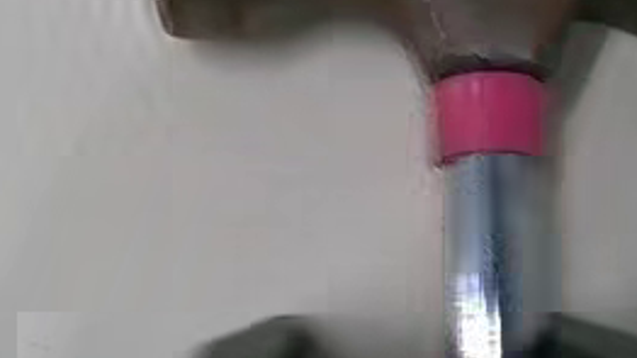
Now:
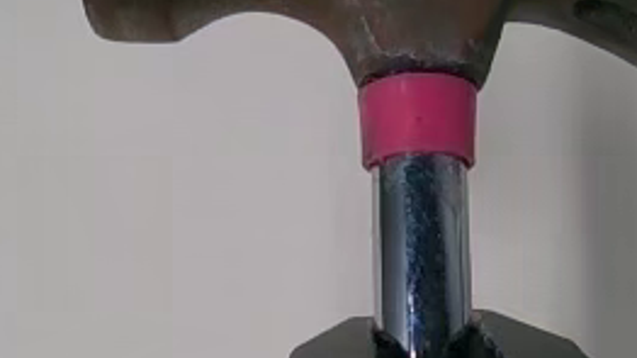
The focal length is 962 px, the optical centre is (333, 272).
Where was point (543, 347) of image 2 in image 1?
on the gripper
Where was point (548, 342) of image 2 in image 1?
on the gripper
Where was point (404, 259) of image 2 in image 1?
moved
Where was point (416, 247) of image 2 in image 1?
moved
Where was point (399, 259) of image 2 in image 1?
moved
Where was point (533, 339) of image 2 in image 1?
on the gripper
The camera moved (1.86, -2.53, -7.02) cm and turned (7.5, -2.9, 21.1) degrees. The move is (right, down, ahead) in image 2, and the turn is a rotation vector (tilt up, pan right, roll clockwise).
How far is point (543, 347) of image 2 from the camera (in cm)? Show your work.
Match in image 1: it moves with the camera, so can't triangulate
Depth ≈ 8.5 cm
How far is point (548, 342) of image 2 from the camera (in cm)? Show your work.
Match in image 1: it moves with the camera, so can't triangulate
Depth ≈ 8.7 cm
